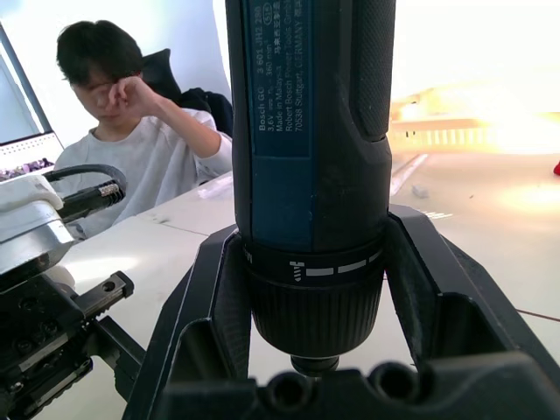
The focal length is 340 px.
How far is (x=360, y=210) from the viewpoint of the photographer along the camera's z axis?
72mm

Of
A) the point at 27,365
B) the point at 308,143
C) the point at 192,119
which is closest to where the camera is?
the point at 308,143

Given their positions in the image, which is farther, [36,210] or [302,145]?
[36,210]

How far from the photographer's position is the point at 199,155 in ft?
2.877

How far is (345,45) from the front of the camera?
0.198 ft

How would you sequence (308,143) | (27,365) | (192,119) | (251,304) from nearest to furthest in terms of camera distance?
(308,143), (251,304), (27,365), (192,119)

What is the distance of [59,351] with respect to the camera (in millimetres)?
144

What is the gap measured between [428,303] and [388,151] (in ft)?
0.105

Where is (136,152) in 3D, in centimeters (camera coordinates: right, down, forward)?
(-36.5, -14.3, 85.3)

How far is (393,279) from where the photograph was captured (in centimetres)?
8.3

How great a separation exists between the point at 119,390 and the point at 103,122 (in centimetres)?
81.4

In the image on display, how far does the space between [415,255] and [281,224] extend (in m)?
0.028

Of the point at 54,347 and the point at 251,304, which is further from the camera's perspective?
the point at 54,347

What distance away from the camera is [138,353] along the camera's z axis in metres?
0.146

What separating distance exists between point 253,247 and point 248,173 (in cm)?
1.8

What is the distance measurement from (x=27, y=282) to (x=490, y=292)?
14.6 cm

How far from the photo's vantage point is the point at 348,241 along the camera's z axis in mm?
73

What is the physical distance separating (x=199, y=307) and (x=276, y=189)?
0.027 meters

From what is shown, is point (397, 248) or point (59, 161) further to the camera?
point (59, 161)

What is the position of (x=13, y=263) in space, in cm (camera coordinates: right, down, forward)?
(-8.0, 1.6, 9.9)

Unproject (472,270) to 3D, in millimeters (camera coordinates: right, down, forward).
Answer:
(36, 12, 64)

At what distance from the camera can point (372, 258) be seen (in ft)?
0.259

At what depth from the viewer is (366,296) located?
0.269 ft
